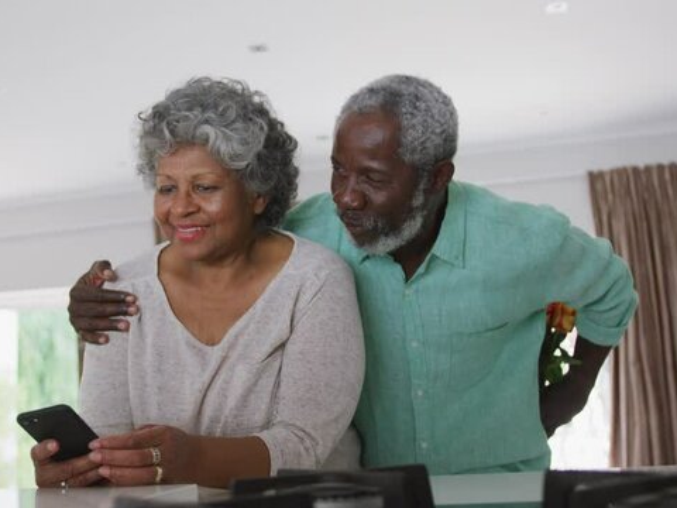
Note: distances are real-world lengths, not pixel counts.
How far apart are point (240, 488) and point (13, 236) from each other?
7838 millimetres

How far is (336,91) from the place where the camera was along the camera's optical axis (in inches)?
216

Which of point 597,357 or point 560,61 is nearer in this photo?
point 597,357

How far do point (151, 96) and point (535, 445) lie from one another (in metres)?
4.13

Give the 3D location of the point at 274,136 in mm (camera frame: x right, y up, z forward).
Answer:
(-110, 201, 1610)

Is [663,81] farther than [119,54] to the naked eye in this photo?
Yes

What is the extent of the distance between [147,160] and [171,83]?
3787mm

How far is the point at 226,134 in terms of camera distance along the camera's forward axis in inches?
58.7

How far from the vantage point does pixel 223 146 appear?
149 cm

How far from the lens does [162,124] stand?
1499 mm

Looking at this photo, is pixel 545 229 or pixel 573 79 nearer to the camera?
pixel 545 229

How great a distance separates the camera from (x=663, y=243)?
22.1 ft

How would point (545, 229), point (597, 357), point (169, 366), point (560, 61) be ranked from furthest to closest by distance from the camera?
point (560, 61) > point (597, 357) > point (545, 229) > point (169, 366)

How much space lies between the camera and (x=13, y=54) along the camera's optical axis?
15.1 feet

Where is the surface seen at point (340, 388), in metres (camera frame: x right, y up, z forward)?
(0.00, -0.20, 1.38)

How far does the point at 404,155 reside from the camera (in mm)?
1664

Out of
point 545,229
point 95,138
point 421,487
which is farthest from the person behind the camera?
point 95,138

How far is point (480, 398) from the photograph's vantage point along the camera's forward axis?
173cm

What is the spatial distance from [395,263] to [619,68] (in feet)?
13.7

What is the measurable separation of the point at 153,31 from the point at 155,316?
3211 millimetres

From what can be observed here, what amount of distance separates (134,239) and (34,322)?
4.58 feet

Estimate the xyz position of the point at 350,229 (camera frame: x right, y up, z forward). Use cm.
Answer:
(2, 4, 166)

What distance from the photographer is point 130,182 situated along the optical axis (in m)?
7.53
